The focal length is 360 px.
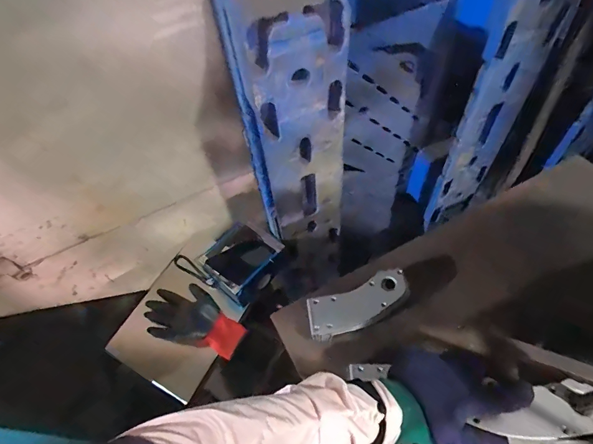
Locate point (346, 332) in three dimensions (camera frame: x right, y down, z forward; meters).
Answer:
(0.083, 0.184, 0.604)

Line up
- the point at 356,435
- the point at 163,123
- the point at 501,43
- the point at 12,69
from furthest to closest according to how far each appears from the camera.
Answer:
the point at 163,123
the point at 501,43
the point at 12,69
the point at 356,435

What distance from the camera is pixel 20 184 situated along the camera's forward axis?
0.635m

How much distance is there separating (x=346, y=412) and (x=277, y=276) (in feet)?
1.575

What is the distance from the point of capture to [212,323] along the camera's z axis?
0.738 metres

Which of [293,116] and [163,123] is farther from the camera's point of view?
[163,123]

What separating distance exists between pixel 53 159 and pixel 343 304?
54.8 cm

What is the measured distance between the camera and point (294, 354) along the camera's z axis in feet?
2.059

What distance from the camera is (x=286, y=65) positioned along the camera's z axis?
48.0cm

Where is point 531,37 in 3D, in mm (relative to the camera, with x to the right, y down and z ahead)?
(400, -315, 619)

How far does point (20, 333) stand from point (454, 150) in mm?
1078

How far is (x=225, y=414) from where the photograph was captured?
0.307 metres

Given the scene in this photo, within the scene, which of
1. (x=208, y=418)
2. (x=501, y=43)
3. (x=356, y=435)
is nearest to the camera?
(x=208, y=418)

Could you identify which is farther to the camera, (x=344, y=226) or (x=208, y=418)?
(x=344, y=226)

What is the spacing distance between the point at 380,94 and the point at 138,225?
1.921ft

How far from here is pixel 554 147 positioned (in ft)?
3.295

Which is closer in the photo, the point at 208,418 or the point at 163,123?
the point at 208,418

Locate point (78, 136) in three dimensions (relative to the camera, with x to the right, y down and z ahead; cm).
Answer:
(-37.0, -14.5, 61.4)

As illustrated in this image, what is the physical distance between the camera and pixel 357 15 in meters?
0.585

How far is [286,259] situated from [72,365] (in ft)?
2.089

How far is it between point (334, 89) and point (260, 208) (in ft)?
1.508

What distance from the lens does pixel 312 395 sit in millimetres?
373

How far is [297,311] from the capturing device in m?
0.652
